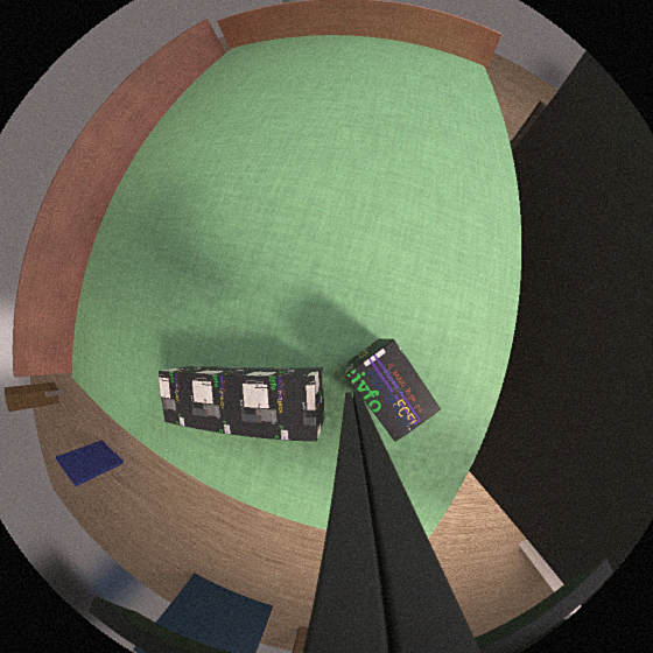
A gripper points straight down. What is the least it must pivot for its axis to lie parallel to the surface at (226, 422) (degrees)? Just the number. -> 90
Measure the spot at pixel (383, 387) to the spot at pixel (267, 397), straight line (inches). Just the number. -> 3.7
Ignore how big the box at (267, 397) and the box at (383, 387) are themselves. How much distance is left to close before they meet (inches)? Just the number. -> 1.0
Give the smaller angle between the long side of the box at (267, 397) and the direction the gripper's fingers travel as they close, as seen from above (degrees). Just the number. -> 2
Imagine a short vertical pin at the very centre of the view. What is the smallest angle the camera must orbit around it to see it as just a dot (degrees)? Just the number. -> 6
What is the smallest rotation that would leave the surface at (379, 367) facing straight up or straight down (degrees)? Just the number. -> 0
